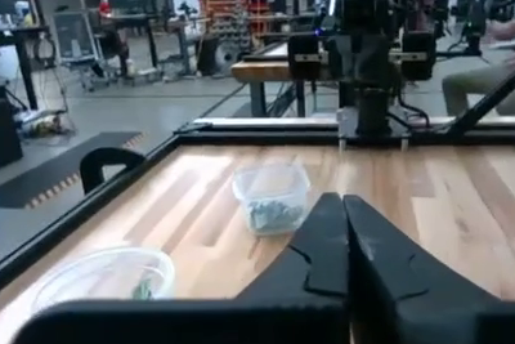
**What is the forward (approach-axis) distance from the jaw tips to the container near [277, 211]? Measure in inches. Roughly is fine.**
About 12 inches.

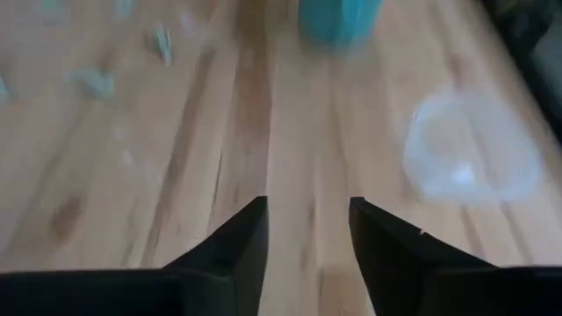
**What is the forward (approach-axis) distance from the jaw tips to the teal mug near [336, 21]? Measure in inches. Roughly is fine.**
About 10 inches.

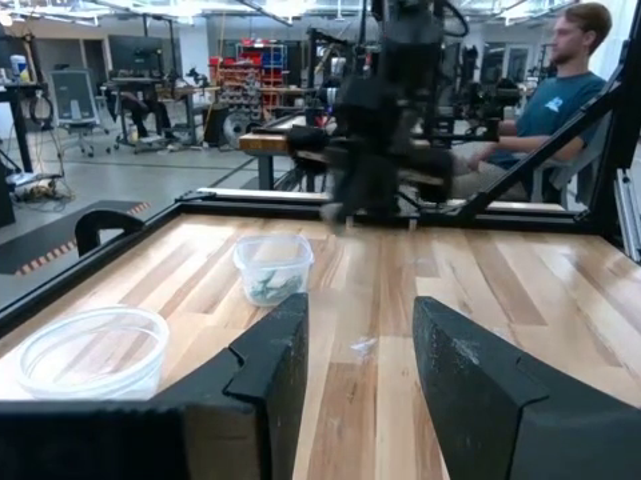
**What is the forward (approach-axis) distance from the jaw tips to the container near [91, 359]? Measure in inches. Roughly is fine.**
About 9 inches.

